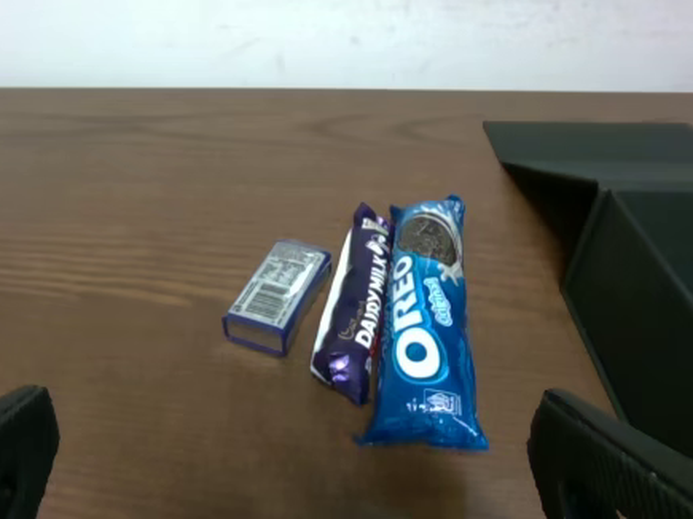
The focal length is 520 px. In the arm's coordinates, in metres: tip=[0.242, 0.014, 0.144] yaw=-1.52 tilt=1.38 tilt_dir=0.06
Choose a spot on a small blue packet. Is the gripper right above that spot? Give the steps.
Small blue packet: pixel (424, 409)
Spot straight below the gripper: below the image
Offset right in the image ≈ 0.058 m
Offset up in the image ≈ 0.082 m
Image right, in the arm's axes = (cos(yaw), sin(yaw)) = (cos(-1.52), sin(-1.52)) = (0.051, -0.999)
Image up, in the arm's axes = (-sin(yaw), cos(yaw)) = (0.999, 0.051)
Move = offset right * image right + offset up * image up = 0.058 * (0.051, -0.999) + 0.082 * (0.999, 0.051) = (0.085, -0.054) m
Target = tip + move = (0.242, 0.014) + (0.085, -0.054) = (0.327, -0.040) m
Length of the move = sqrt(0.085^2 + (-0.054)^2) = 0.101 m
Lined up (within 0.02 m)? 0.101 >= 0.02, so no
